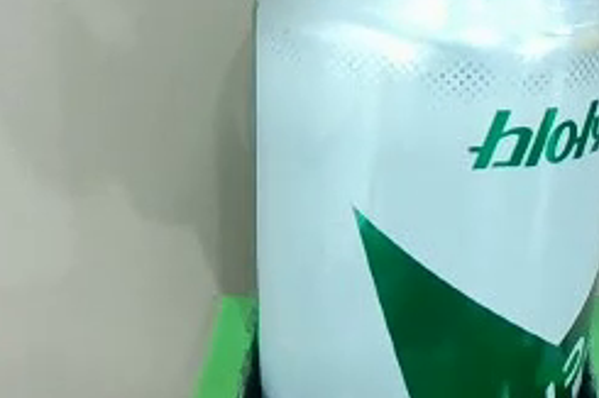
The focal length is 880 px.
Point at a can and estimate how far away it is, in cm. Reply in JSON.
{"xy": [436, 76], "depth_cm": 10.1}
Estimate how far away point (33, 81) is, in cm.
14.8
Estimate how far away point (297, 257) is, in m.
0.112
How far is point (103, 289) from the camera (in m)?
0.162
